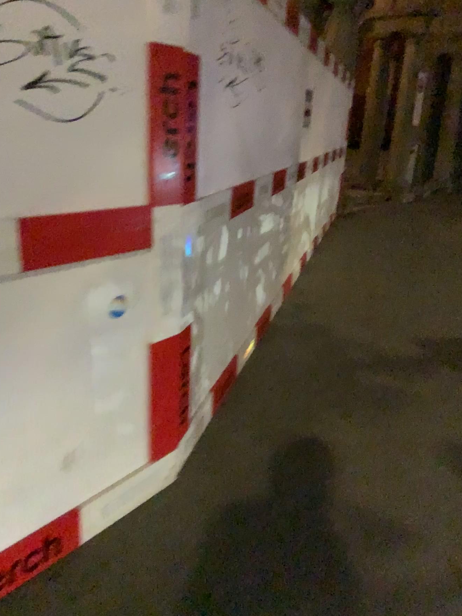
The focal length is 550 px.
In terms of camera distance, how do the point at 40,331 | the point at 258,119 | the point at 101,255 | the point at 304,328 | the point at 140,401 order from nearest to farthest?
the point at 40,331 < the point at 101,255 < the point at 140,401 < the point at 258,119 < the point at 304,328

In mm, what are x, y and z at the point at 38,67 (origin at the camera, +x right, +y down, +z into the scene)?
(-505, -631, 1425)

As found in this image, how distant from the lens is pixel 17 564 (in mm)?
1731

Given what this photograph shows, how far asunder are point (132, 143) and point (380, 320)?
3064mm

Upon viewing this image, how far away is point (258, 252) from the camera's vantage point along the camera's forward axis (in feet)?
11.2

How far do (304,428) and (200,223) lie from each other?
1181 mm

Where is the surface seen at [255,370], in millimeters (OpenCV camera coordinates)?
(149, 383, 3400)

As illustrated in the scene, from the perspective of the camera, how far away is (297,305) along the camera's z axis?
15.2 feet

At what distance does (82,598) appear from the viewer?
5.68 ft

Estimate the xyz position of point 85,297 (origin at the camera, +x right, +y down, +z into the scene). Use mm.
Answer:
(-461, -34, 1744)

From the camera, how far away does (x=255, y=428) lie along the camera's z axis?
9.00ft

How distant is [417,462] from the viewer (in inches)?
100

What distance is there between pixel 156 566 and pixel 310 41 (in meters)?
4.13

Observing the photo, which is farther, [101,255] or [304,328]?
[304,328]

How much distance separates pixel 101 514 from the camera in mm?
1993

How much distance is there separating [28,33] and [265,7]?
5.88ft

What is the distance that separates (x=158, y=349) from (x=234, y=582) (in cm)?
83

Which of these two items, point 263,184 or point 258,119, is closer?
point 258,119

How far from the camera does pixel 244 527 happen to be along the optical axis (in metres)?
2.06

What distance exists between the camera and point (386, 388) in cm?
325

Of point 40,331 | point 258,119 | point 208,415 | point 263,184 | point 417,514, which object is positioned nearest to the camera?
point 40,331

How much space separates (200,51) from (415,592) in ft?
6.48

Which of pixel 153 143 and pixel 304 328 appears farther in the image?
pixel 304 328
